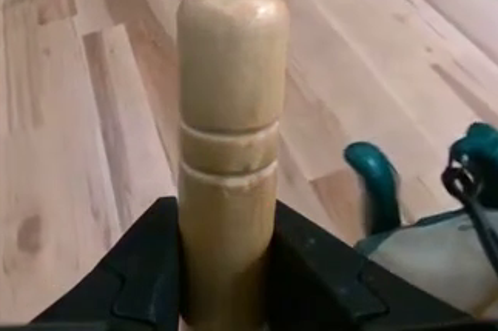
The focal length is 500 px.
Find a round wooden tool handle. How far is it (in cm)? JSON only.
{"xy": [232, 20], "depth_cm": 7.2}
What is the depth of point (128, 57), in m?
0.474
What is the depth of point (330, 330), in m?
0.065
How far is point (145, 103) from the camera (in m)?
0.428
